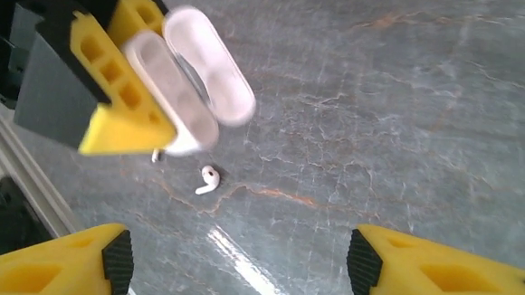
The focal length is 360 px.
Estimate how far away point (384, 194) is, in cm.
27.4
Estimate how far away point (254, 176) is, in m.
0.33
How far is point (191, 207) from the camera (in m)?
0.36
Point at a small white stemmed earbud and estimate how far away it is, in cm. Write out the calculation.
Position in the image: (210, 176)
Edges: (205, 193), (213, 167)
Size in pixels = sqrt((213 - 205)**2 + (193 - 167)**2) = 27 px
Physical size ~ 2.7 cm
Depth = focal length * physical size / size in pixels = 360 * 2.7 / 27 = 36.0 cm
